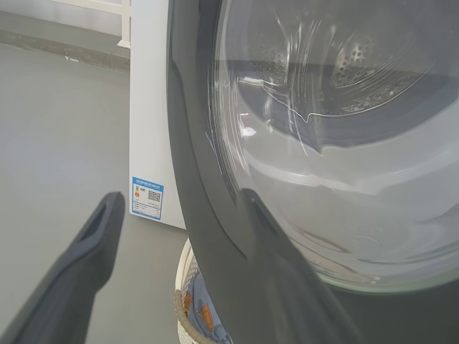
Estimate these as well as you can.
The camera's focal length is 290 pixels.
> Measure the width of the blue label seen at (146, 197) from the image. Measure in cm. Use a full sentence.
To grasp the blue label seen at (146, 197), the gripper must open about 6.4 centimetres.
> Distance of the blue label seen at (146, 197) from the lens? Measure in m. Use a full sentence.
The distance from the camera to the blue label seen at (146, 197) is 0.588 metres.
